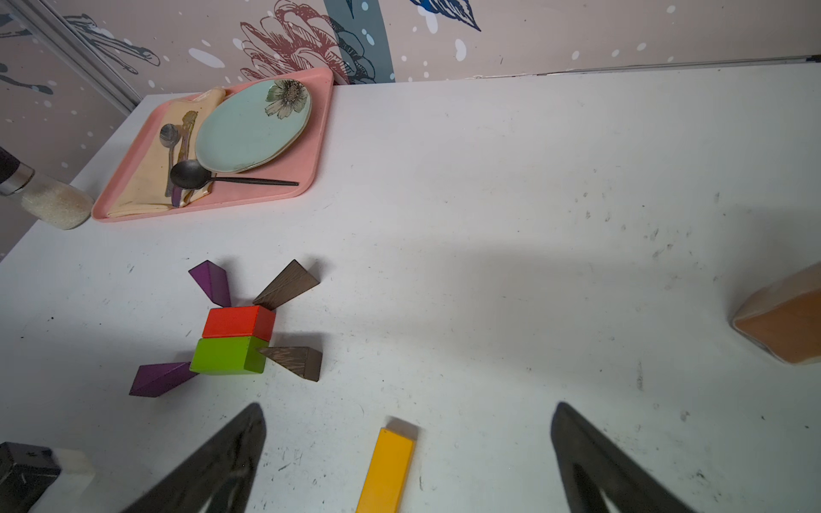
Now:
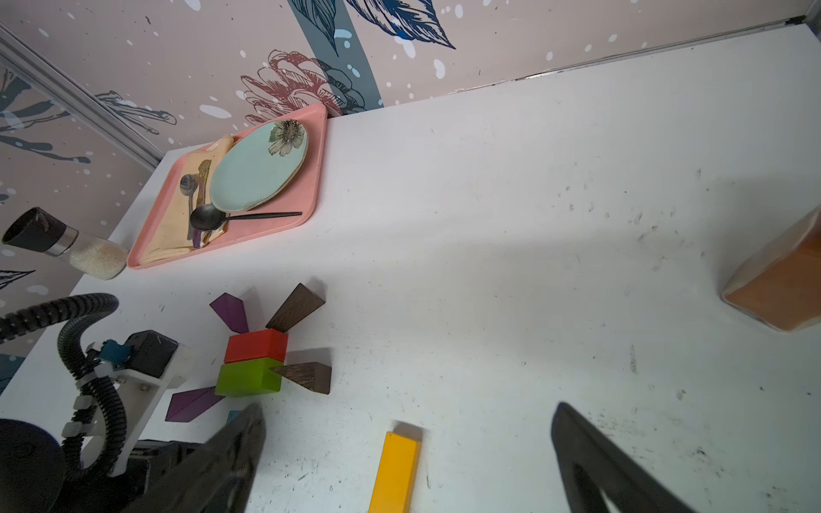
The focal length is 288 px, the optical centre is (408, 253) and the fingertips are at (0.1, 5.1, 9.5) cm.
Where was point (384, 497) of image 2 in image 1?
[374, 496]
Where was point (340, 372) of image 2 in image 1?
[332, 360]
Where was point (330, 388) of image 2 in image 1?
[319, 375]
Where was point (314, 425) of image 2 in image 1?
[300, 413]
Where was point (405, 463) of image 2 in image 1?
[399, 462]
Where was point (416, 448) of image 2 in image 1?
[411, 447]
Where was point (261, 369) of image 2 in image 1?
[245, 348]
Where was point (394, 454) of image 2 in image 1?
[387, 451]
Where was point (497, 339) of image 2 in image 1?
[503, 342]
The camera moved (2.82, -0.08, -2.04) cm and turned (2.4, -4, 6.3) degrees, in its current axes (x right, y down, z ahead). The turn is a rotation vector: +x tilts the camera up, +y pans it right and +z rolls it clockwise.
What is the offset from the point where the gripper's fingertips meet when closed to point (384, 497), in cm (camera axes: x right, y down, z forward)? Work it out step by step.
Same point in image 1: (374, 496)
Lens distortion: small
With the camera's turn undone = (374, 496) rotated by (-2.4, 4, -6.3) degrees = (422, 518)
Shift in x = 422 - 384 = 38 px
Pixels from centre = 422 - 408 = 14 px
Depth = (focal length * move right - pixels from centre * move ahead) / shift = (288 * 2.82 - 14 * (-2.04)) / 38 = (812.16 - (-28.56)) / 38 = 840.72 / 38 = 22.1 cm
Right of the camera: about -1.8 cm
Down from the camera: about 17.5 cm
From the fingertips = (right, down, depth) - fingertips = (-1.8, 17.5, 22.1) - (0.1, 5.1, 9.5) = (-1.9, 12.4, 12.6) cm
Between the fingers? no
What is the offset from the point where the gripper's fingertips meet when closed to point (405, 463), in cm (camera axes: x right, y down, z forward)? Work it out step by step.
Same point in image 1: (399, 462)
Lens distortion: small
With the camera's turn undone = (399, 462) rotated by (-2.4, 4, -6.3) degrees = (444, 480)
Shift in x = 444 - 405 = 39 px
Pixels from centre = 444 - 408 = 36 px
Depth = (focal length * move right - pixels from centre * move ahead) / shift = (288 * 2.82 - 36 * (-2.04)) / 39 = (812.16 - (-73.44)) / 39 = 885.6 / 39 = 22.7 cm
Right of the camera: about -0.2 cm
Down from the camera: about 15.5 cm
From the fingertips = (right, down, depth) - fingertips = (-0.2, 15.5, 22.7) - (0.1, 5.1, 9.5) = (-0.3, 10.4, 13.2) cm
Between the fingers? no
